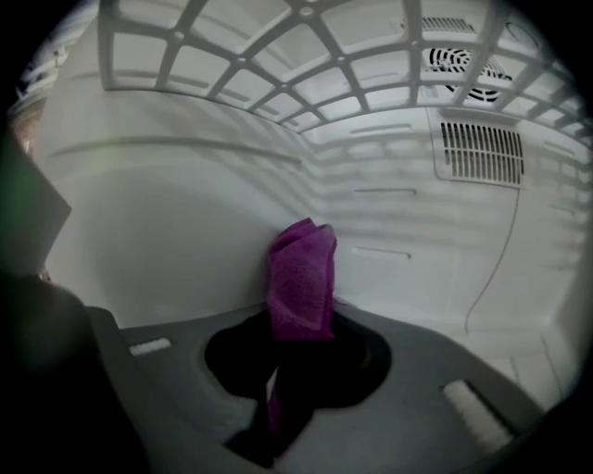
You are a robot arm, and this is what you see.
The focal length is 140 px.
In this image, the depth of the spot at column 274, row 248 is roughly 11.1 cm.
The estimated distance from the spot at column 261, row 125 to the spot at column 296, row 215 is 8.1 cm.
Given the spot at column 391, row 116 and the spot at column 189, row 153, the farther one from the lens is the spot at column 391, row 116.
